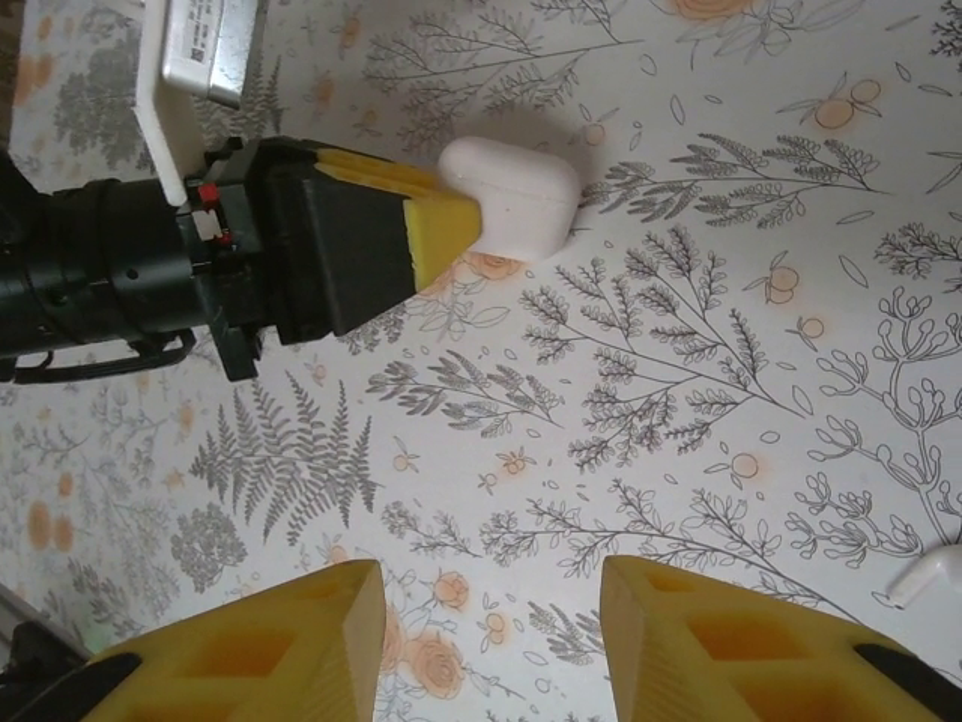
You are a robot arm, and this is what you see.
(1) How far from the tips of my gripper is the floral table cover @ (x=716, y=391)? Tell me briefly.
Solution: The gap is 15.7 centimeters.
